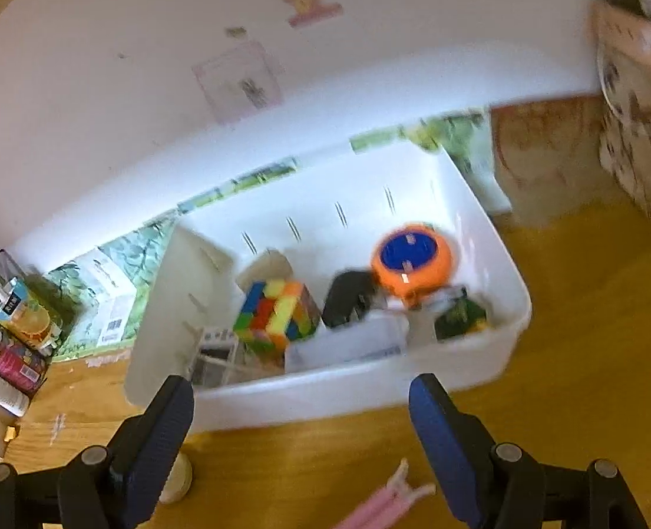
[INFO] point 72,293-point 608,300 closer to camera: point 608,300
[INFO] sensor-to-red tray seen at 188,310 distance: not visible
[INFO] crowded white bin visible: yes
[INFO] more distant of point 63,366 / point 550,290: point 63,366
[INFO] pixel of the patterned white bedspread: not in view
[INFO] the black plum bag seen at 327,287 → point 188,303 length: not in view
